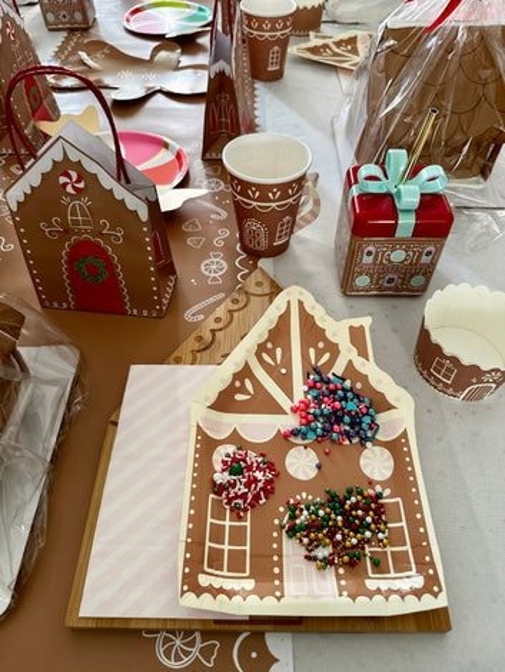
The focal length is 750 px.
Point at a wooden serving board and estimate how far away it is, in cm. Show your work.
Position in the image: (215, 352)
Endpoints: (192, 335), (258, 629)
Size in the image = sqrt((258 - 192)**2 + (629 - 335)**2) = 301 px
True size ~ 25.5 cm
Depth = focal length * true size / size in the image = 750 * 25.5 / 301 = 63.5 cm
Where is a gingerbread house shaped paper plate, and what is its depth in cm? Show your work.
Position in the image: (305, 479)
Endpoints: (279, 296), (322, 614)
Size in the image = sqrt((322 - 279)**2 + (614 - 296)**2) = 321 px
True size ~ 22.7 cm
Depth = focal length * true size / size in the image = 750 * 22.7 / 321 = 53.0 cm
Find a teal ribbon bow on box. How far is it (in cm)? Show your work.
Position in the image: (399, 190)
Endpoints: (358, 176), (439, 192)
Size in the image = sqrt((439 - 358)**2 + (192 - 176)**2) = 83 px
True size ~ 6.8 cm
Depth = focal length * true size / size in the image = 750 * 6.8 / 83 = 61.4 cm
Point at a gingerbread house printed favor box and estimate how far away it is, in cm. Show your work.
Position in the image: (92, 229)
Endpoints: (45, 146), (146, 316)
Size in the image = sqrt((146 - 45)**2 + (316 - 146)**2) = 198 px
True size ~ 15.4 cm
Depth = focal length * true size / size in the image = 750 * 15.4 / 198 = 58.3 cm
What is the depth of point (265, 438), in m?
0.56
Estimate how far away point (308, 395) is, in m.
0.58
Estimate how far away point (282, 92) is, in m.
0.91
